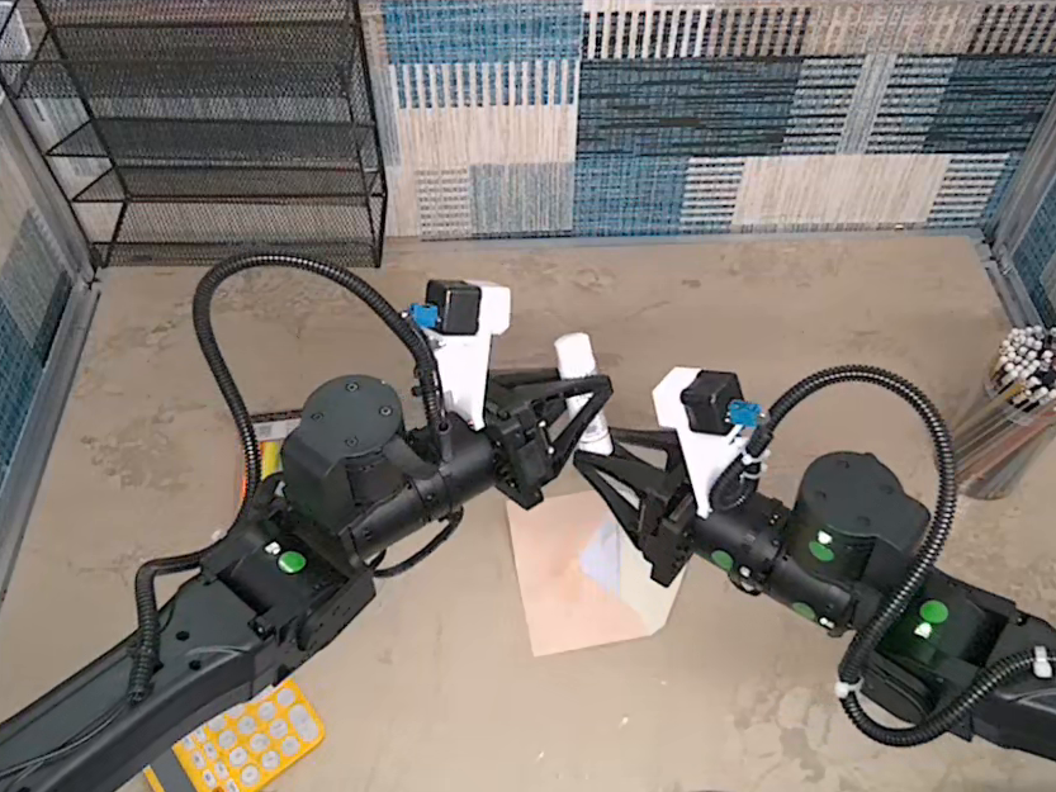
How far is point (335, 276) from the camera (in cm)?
55.2
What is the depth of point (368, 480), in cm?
54.1
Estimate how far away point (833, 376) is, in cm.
56.0
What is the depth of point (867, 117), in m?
1.133
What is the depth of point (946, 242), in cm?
123.5
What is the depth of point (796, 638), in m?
0.901
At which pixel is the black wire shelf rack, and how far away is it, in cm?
(188, 115), 111.7 cm
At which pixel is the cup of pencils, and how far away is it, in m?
(1040, 375), 0.862 m
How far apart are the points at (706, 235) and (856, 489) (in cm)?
76.2
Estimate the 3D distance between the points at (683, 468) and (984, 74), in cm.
74.1
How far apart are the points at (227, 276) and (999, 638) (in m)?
0.486
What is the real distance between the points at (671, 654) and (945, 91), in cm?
70.6
